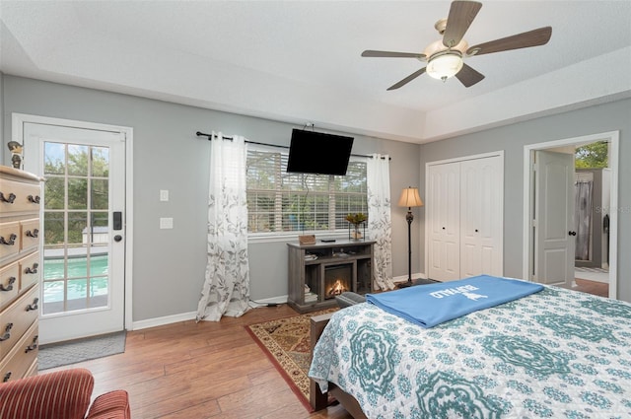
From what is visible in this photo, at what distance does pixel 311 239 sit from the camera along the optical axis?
3811mm

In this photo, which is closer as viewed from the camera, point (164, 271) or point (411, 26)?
point (411, 26)

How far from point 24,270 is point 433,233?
16.4 ft

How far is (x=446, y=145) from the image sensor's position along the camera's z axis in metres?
4.75

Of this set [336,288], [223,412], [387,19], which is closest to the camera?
[223,412]

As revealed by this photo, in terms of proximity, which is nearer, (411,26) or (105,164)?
(411,26)

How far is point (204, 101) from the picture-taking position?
10.3 ft

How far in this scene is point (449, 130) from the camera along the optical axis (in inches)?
171

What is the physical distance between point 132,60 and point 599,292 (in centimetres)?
688

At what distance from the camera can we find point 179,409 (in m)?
1.85

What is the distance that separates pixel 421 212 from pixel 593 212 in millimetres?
3801

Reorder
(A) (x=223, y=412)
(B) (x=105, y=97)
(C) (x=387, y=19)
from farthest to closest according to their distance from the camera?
(B) (x=105, y=97) > (C) (x=387, y=19) > (A) (x=223, y=412)

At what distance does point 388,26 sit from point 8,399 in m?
3.09

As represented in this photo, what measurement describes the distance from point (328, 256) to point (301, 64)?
2.41 m

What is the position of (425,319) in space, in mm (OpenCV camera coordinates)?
(566, 568, 1462)

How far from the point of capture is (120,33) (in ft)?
8.12

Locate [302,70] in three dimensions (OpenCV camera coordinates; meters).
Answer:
(-0.15, -1.54, 3.14)

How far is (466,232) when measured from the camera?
4.44 m

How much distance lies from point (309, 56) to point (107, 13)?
1679 mm

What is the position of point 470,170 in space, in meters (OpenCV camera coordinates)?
(2.39, -0.61, 4.38)

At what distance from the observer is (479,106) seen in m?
3.90

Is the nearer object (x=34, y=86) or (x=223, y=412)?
(x=223, y=412)

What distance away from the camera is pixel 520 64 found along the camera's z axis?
9.78 feet
